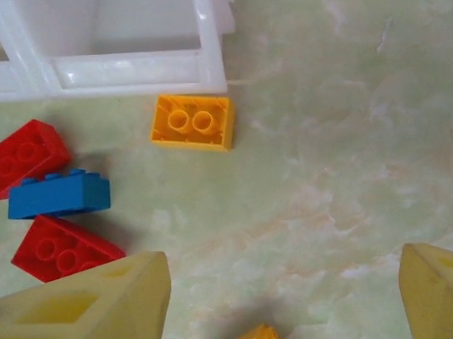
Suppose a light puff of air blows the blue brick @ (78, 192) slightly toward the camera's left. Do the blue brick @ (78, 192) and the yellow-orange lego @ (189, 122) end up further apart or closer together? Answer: Further apart
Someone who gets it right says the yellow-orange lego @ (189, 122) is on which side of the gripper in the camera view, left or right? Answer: Left
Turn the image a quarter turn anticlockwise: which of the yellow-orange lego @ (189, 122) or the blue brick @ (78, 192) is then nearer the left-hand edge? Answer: The yellow-orange lego
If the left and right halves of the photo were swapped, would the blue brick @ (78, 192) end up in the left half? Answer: No
